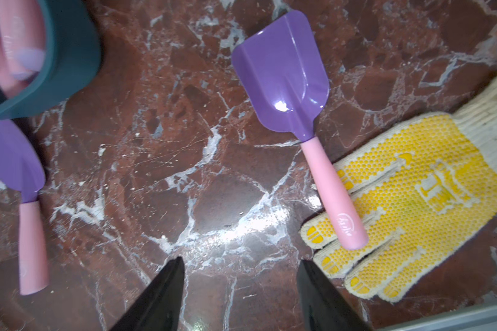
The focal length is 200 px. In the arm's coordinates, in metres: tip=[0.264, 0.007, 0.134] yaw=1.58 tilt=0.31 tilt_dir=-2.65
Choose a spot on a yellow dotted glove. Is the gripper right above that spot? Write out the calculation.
Yellow dotted glove: pixel (420, 195)
Spot straight below the gripper: (258, 178)
Offset right in the picture ≈ 0.152 m
Offset up in the picture ≈ -0.005 m
Picture right, in the arm's axes = (cos(yaw), sin(yaw)) = (cos(1.58), sin(1.58)) = (-0.009, 1.000)
Picture up, in the arm's axes = (-sin(yaw), cos(yaw)) = (-1.000, -0.009)
Move = offset right · picture right + offset up · picture up = 0.152 · (-0.009, 1.000) + (-0.005) · (-1.000, -0.009) = (0.004, 0.152) m
Target = tip + move = (0.264, 0.007) + (0.004, 0.152) = (0.268, 0.159) m
Length of the move = √(0.004² + 0.152²) = 0.152 m
Lined up (within 0.02 m)? 0.152 ≥ 0.02, so no
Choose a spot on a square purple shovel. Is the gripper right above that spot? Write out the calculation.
Square purple shovel: pixel (286, 73)
Spot straight below the gripper: (258, 178)
Offset right in the picture ≈ 0.023 m
Offset up in the picture ≈ 0.098 m
Picture right, in the arm's axes = (cos(yaw), sin(yaw)) = (cos(1.58), sin(1.58)) = (-0.009, 1.000)
Picture up, in the arm's axes = (-sin(yaw), cos(yaw)) = (-1.000, -0.009)
Move = offset right · picture right + offset up · picture up = 0.023 · (-0.009, 1.000) + 0.098 · (-1.000, -0.009) = (-0.098, 0.022) m
Target = tip + move = (0.264, 0.007) + (-0.098, 0.022) = (0.166, 0.029) m
Length of the move = √((-0.098)² + 0.022²) = 0.100 m
Lined up (within 0.02 m)? 0.100 ≥ 0.02, so no
